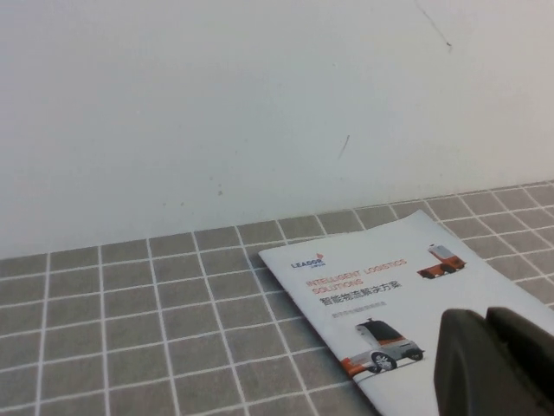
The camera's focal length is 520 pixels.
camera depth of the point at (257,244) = 59.8cm
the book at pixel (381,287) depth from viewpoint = 53.0cm
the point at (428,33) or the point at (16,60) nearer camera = the point at (16,60)
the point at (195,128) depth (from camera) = 54.6cm
